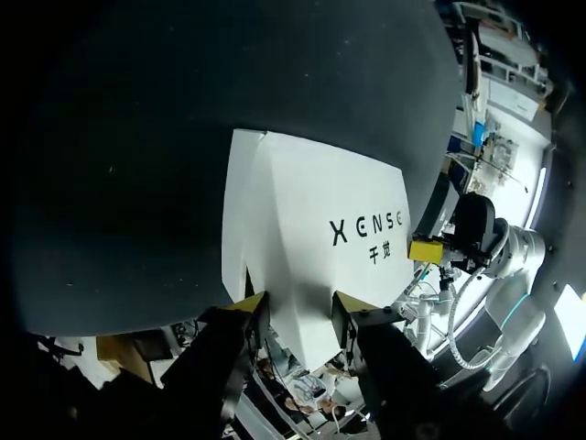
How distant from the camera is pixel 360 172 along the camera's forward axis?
0.144m

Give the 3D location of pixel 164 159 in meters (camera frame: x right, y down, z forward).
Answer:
(-0.088, -0.043, 0.096)

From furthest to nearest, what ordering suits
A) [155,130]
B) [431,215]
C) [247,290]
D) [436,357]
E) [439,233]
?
1. [436,357]
2. [439,233]
3. [431,215]
4. [247,290]
5. [155,130]

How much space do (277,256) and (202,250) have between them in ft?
0.277

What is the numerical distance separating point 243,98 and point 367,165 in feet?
0.373

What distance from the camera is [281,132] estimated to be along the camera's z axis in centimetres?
14.0

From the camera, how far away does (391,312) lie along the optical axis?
7.9 centimetres

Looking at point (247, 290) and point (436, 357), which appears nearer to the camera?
point (247, 290)

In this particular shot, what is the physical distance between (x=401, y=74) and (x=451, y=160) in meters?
4.201

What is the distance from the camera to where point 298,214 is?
10.1cm

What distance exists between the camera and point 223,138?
0.378 ft

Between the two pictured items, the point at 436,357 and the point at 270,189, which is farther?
the point at 436,357

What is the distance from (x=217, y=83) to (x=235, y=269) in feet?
0.433

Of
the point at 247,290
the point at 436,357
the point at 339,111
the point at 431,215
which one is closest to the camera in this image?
the point at 247,290

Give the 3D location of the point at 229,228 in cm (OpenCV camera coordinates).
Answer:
(-5.3, 0.2, 13.6)

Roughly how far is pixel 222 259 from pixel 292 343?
94 mm

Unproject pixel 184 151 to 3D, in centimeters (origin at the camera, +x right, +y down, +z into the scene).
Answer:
(-7.6, -4.9, 10.2)

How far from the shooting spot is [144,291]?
4.79 inches

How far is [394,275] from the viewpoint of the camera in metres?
0.180

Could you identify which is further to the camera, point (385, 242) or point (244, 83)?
point (385, 242)

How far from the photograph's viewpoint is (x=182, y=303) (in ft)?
0.509

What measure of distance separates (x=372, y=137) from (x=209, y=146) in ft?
0.615

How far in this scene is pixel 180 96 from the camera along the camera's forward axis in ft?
0.265
